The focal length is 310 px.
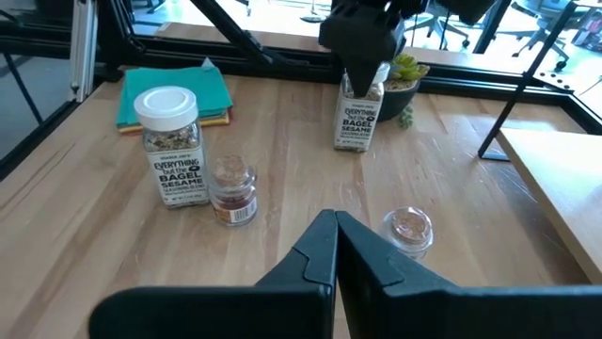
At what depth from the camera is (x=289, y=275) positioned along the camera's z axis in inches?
2.41

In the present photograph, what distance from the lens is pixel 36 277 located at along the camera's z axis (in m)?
0.232

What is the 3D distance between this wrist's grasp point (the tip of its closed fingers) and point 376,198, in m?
0.223

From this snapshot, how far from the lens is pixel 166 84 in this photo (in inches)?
16.18

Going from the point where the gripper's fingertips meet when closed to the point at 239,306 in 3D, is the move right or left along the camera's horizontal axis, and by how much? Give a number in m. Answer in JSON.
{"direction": "left", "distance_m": 0.018}

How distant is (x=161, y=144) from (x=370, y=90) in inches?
7.93

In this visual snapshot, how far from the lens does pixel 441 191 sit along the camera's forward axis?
338mm

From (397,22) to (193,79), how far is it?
0.311 meters

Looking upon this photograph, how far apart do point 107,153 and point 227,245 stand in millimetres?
184

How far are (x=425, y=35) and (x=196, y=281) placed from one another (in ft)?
9.877

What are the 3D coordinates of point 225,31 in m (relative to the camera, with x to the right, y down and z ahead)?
(-0.116, -0.198, 0.430)

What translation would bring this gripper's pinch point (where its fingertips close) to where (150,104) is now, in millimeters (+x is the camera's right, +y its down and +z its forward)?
(-126, -68, 115)

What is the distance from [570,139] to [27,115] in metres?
0.661

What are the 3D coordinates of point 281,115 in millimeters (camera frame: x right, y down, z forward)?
(-34, -75, 413)

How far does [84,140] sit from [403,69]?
383 millimetres

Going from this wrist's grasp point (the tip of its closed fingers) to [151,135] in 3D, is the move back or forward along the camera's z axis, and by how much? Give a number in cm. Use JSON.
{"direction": "forward", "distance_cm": 11.9}

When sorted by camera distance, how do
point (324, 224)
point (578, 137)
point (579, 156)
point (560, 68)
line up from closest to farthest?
point (324, 224) < point (579, 156) < point (578, 137) < point (560, 68)

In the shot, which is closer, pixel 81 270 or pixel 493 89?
pixel 81 270

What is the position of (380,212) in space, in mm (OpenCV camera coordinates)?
(75, 43, 309)

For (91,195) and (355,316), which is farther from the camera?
(91,195)

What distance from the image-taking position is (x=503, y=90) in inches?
19.34

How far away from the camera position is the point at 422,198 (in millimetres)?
328

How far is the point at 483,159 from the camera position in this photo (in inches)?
15.10

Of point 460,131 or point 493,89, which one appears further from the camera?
point 493,89

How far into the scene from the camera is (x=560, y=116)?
0.483 m

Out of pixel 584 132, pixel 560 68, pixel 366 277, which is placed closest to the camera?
pixel 366 277

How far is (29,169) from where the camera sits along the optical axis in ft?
1.008
